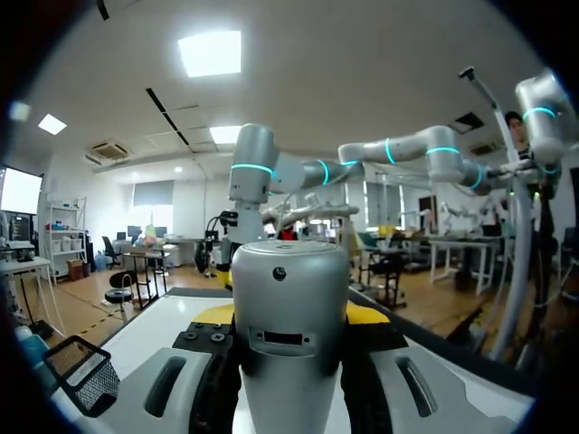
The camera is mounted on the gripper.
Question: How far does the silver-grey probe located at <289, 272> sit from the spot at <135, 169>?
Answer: 5158 mm

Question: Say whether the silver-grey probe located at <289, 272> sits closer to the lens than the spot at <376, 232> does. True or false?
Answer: true

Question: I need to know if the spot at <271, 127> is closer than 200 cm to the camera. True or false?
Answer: false

